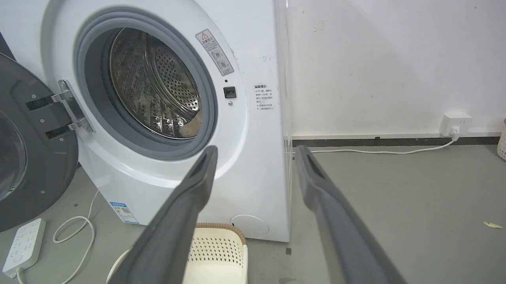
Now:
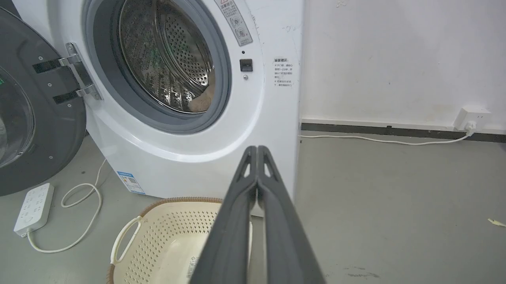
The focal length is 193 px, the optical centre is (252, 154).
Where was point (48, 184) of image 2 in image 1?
[40, 220]
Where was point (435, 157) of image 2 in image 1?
[425, 164]
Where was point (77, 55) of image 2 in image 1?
[69, 91]
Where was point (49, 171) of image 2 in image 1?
[41, 206]
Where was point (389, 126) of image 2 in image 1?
[377, 137]
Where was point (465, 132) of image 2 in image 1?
[450, 138]
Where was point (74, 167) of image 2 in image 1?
[67, 200]
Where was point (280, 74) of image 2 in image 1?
[261, 99]
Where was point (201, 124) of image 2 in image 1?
[191, 150]
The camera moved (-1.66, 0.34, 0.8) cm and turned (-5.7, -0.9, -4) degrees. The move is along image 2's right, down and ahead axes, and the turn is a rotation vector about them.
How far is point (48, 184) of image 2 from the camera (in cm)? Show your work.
Match in image 1: (40, 220)
Lens distortion: too large to triangulate
Depth ~ 81.9 cm
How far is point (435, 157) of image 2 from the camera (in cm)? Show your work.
Match in image 1: (425, 164)
Lens distortion: too large to triangulate
Depth ~ 74.7 cm
